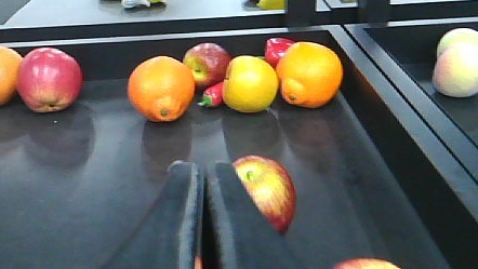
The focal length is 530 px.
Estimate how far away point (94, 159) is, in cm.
68.2
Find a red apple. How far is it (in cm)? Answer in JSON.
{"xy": [50, 75], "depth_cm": 78.1}
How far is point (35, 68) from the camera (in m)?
0.784
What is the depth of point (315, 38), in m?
0.892
